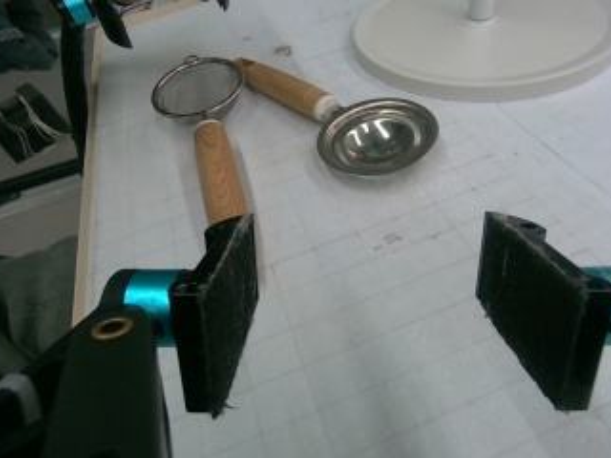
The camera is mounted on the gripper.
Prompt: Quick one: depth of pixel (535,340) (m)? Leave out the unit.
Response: 0.078

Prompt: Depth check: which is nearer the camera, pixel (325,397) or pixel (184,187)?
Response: pixel (325,397)

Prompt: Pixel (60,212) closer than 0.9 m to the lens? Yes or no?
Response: no

